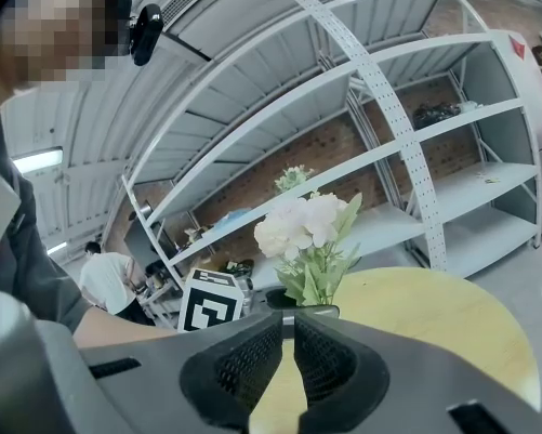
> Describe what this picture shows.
A gripper with two dark, textured fingers points toward pale flowers with green leaves at a round yellow table, with a black-and-white marker cube nearby, metal shelves behind, and people on the left.
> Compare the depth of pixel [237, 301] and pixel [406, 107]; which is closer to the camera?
pixel [237, 301]
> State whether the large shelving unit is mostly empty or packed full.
The shelving unit is mostly empty, with only a few items on it.
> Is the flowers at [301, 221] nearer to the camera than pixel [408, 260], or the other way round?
the flowers at [301, 221]
